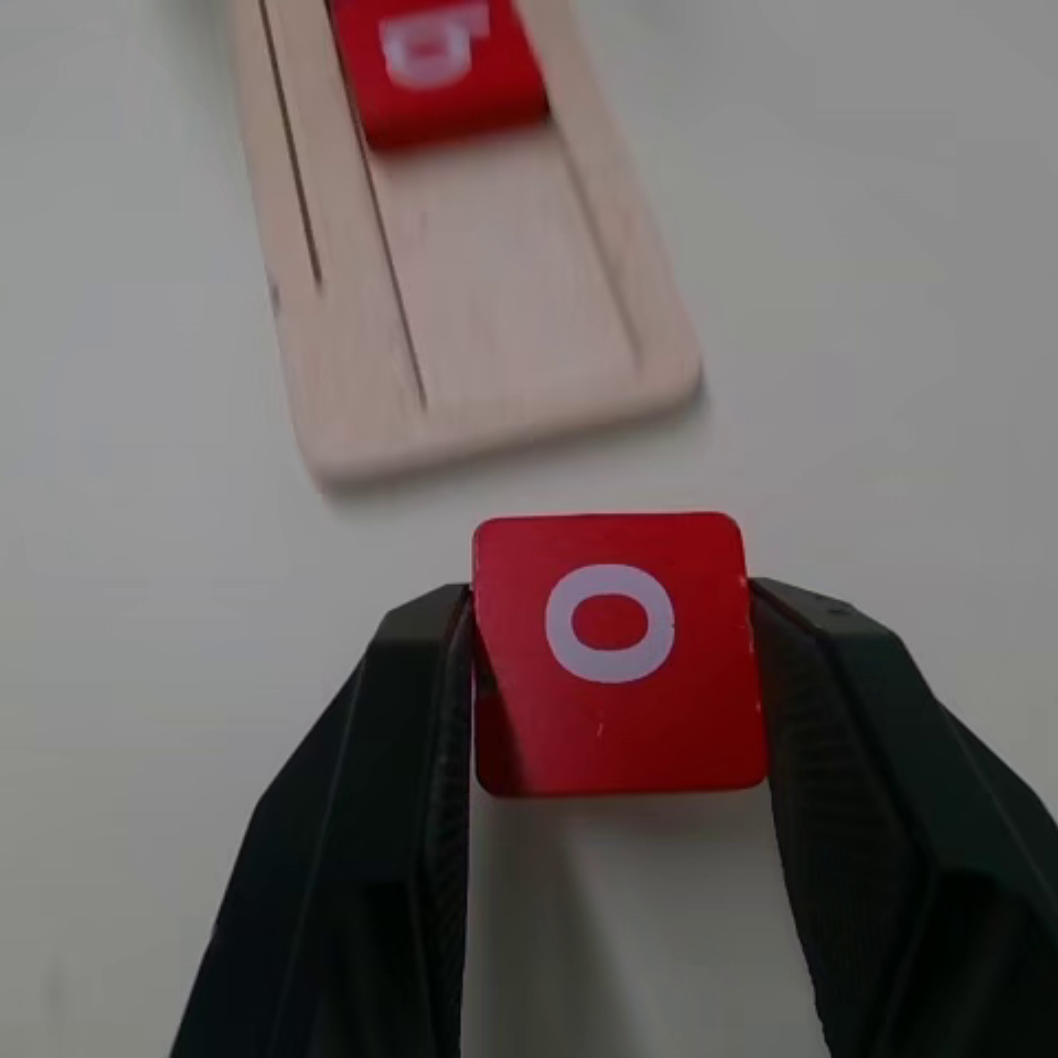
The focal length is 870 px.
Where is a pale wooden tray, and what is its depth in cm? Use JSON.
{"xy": [472, 292], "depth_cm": 14.1}
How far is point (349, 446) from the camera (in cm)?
13.0
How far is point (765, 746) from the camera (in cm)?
9.1
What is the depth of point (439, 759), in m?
0.07
